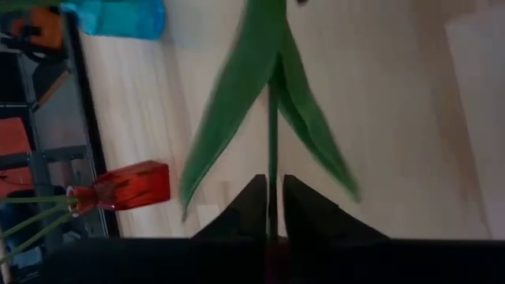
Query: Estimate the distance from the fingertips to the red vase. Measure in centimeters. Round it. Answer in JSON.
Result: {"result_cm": 26}
